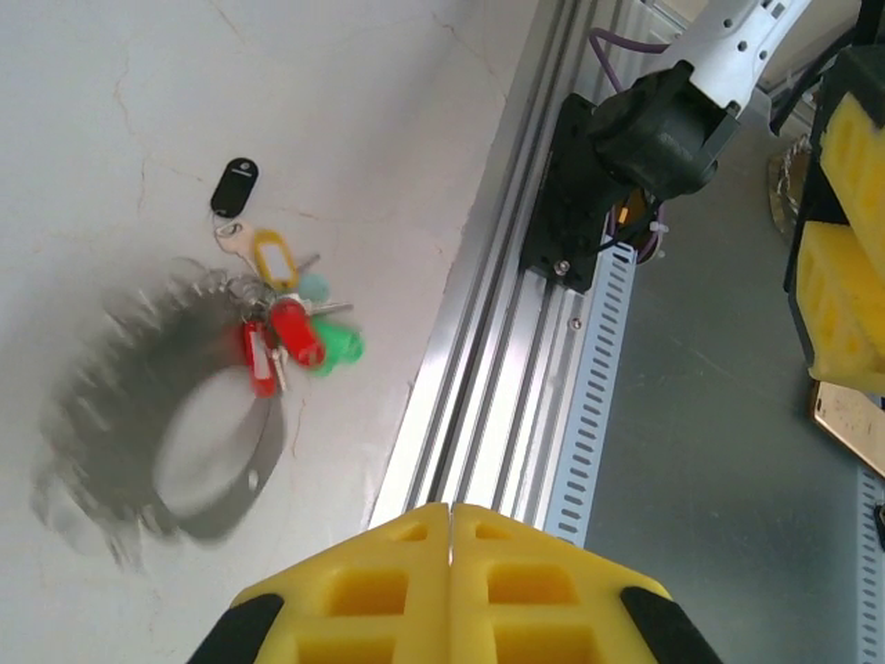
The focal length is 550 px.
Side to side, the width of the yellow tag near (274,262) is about 2.4 cm.
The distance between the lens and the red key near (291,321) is 36.1 cm.
